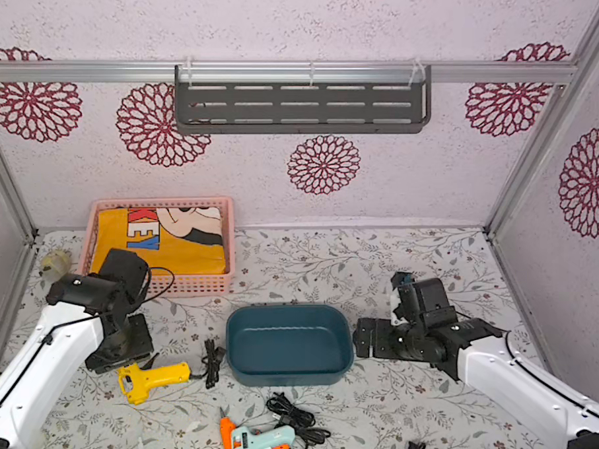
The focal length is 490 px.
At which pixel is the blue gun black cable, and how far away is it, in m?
(303, 424), 0.891 m
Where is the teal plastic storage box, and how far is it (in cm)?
(265, 345), 103.1 cm
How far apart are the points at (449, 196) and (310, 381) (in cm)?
61.5
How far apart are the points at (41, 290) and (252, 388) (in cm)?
53.9
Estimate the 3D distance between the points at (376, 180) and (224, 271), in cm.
44.5
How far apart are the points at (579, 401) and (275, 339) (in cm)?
60.1
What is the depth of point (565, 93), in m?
0.971
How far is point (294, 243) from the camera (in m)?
1.216
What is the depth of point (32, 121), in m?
1.048
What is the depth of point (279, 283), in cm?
113.9
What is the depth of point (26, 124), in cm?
105.7
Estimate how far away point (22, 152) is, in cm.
110.7
